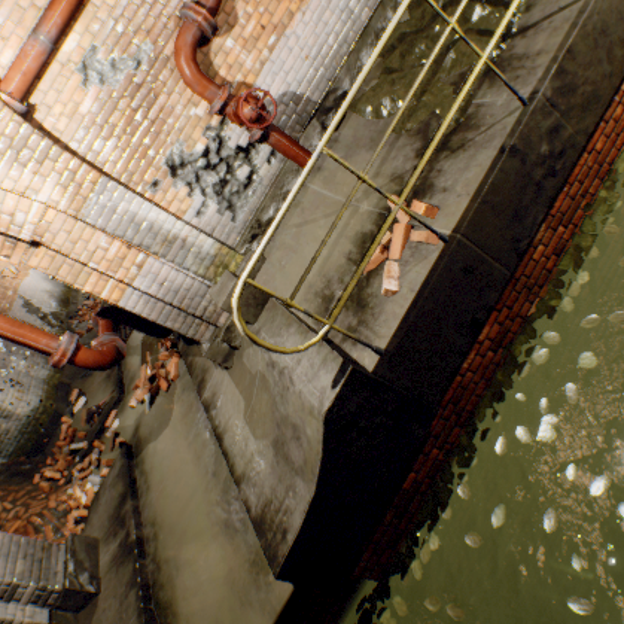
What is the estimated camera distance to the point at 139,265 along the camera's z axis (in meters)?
4.84

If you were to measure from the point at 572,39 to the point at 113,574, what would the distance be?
281 inches

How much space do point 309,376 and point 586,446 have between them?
3.26 meters

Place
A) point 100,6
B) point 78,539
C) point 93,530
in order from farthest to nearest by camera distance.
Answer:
point 93,530 → point 78,539 → point 100,6

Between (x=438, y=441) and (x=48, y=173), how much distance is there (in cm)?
418

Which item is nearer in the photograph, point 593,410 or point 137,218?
point 137,218

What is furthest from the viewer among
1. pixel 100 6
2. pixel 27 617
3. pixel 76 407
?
pixel 76 407

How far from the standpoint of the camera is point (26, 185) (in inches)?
160

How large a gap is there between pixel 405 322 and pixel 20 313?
43.8ft

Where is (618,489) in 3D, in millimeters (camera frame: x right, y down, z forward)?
(3418, 1917, 5746)

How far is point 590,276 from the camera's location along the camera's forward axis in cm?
449

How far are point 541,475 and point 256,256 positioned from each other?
3.83 m

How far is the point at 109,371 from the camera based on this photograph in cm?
1038

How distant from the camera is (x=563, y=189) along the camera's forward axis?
402cm

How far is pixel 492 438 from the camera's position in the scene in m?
4.58

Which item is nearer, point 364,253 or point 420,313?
point 420,313

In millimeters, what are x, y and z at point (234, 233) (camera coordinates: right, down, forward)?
(-874, -914, 5249)

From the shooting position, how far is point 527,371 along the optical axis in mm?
4517

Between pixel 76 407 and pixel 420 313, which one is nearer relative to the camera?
pixel 420 313

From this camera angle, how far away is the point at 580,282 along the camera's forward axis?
13.3 ft

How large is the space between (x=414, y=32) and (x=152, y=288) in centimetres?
390

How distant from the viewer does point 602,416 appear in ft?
17.1

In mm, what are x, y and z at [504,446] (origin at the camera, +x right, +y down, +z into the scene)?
(1535, 1035, 4055)
